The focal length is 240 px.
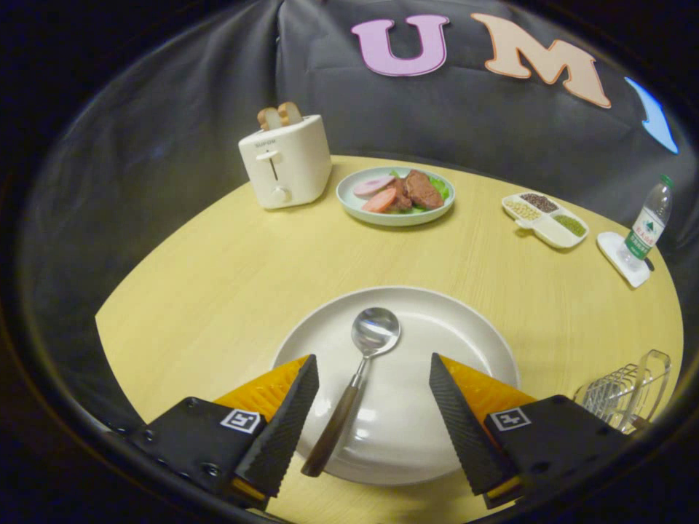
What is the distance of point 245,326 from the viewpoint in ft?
0.846

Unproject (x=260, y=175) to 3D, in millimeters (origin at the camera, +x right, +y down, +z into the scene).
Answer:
(-165, -178, 387)

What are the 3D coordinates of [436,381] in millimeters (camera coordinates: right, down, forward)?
(50, 83, 120)

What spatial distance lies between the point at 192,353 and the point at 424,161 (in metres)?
0.746

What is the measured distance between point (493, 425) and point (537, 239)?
14.93 inches

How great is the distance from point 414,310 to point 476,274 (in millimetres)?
113

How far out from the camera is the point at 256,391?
0.092 metres

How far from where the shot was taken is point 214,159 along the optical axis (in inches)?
28.70

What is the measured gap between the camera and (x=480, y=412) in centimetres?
6.7

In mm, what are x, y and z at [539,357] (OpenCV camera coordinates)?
(196, 115, 171)

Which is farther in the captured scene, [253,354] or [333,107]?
[333,107]

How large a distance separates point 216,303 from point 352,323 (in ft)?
0.649

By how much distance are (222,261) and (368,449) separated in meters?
0.361

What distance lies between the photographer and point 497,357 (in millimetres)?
164

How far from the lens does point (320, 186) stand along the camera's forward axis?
449mm

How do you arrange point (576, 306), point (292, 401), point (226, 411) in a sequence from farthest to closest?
point (576, 306) > point (292, 401) > point (226, 411)

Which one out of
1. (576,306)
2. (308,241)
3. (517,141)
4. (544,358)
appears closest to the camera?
(544,358)

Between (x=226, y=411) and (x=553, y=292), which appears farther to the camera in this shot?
(x=553, y=292)

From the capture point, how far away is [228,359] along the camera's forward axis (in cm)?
22.4

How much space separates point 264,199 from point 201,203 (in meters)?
0.562

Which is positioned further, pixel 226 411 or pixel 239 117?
pixel 239 117

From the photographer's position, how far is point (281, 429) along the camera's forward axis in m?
0.069

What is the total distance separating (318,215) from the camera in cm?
42.2
